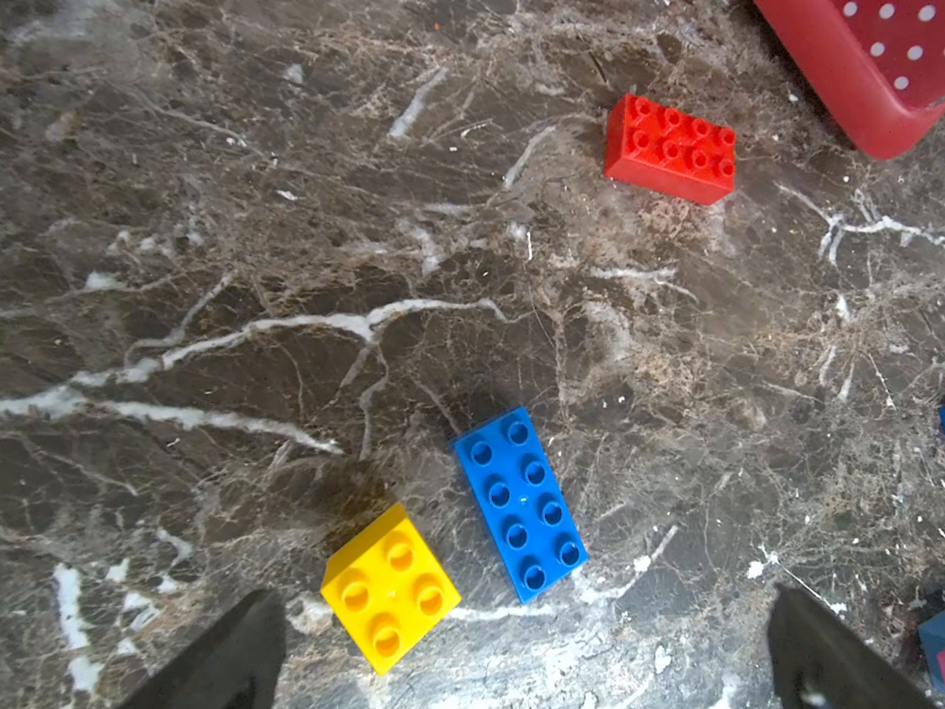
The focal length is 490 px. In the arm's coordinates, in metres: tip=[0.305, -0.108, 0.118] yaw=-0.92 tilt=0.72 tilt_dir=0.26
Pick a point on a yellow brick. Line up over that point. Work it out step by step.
Yellow brick: at (388, 587)
Going straight down, the gripper lands at: (440, 525)
Offset right in the picture ≈ -0.022 m
Offset up in the picture ≈ -0.011 m
Picture right, in the arm's axes = (cos(yaw), sin(yaw)) = (cos(-0.92), sin(-0.92)) = (0.606, -0.796)
Picture up, in the arm's axes = (-sin(yaw), cos(yaw)) = (0.796, 0.606)
Move = offset right · picture right + offset up · picture up = -0.022 · (0.606, -0.796) + (-0.011) · (0.796, 0.606) = (-0.022, 0.011) m
New position = tip + move = (0.305, -0.108) + (-0.022, 0.011) = (0.283, -0.097) m
Distance to move = √((-0.022)² + 0.011²) = 0.025 m
Lined up already (within 0.02 m)? 0.025 ≥ 0.02, so no
